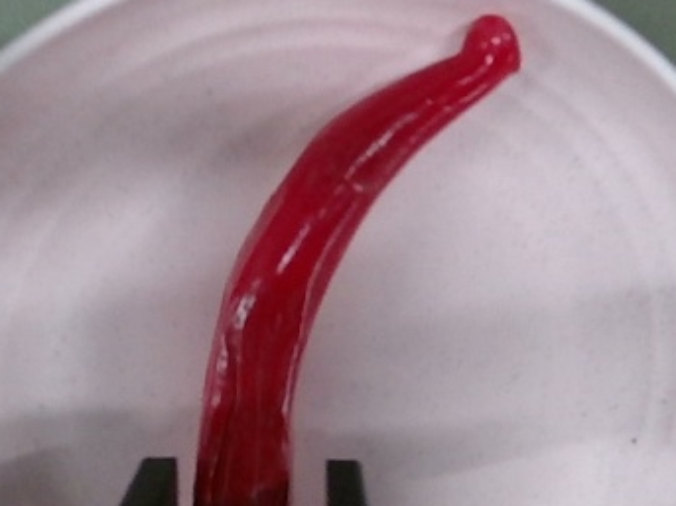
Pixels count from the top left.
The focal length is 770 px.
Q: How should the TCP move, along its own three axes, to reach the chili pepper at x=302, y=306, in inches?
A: The three-part move needed to put the fingertips on the chili pepper at x=302, y=306 is 0.4 inches to the right, 1.7 inches up and 0.1 inches back.
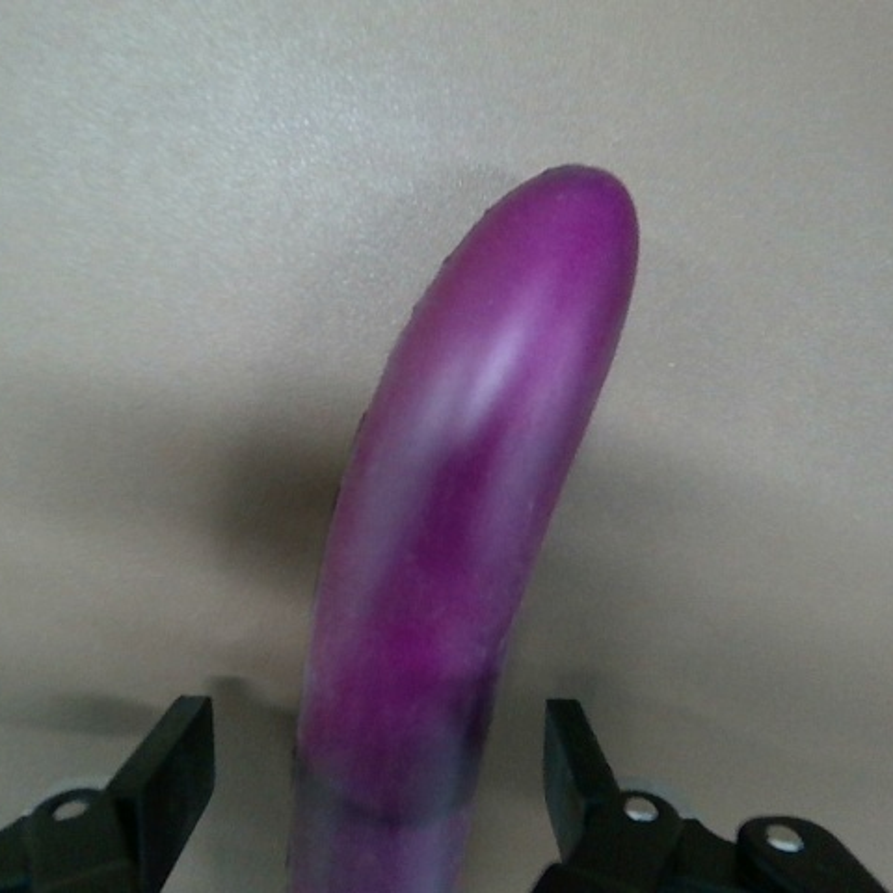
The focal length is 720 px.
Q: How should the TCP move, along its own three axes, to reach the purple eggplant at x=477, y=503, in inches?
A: The three-part move needed to put the fingertips on the purple eggplant at x=477, y=503 is 0.8 inches to the right, 2.2 inches up and 1.3 inches back.
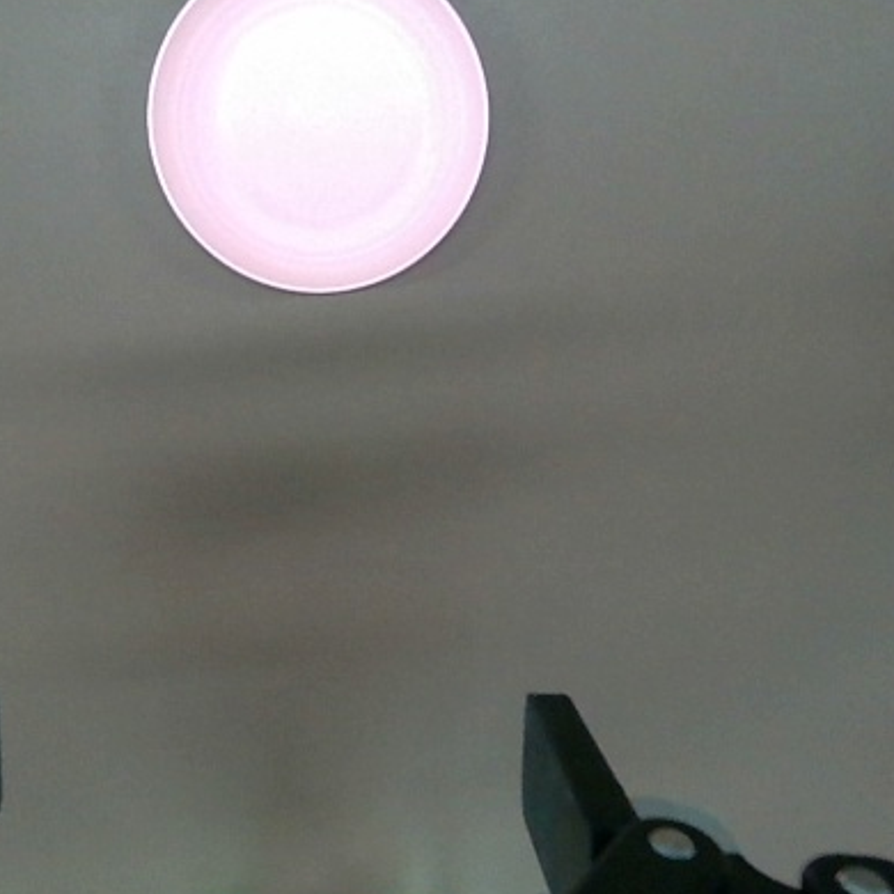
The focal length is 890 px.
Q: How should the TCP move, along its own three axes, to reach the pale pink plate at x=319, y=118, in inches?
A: The three-part move needed to put the fingertips on the pale pink plate is 0.3 inches to the right, 7.2 inches up and 15.0 inches forward.
